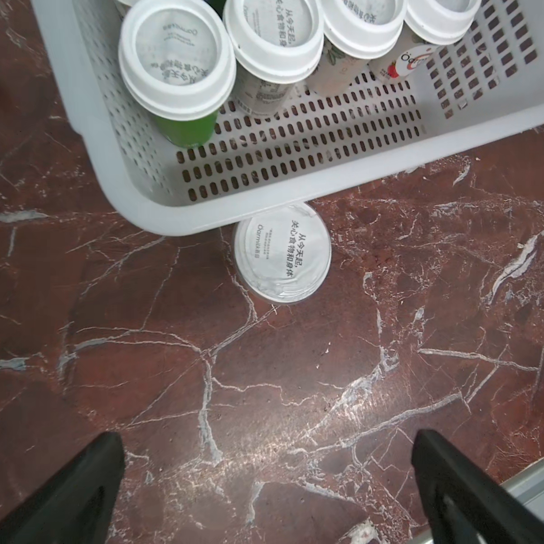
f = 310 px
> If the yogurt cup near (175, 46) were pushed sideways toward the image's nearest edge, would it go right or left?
left
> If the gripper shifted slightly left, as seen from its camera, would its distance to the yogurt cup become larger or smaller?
smaller
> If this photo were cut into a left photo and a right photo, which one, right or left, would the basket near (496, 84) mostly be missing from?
left
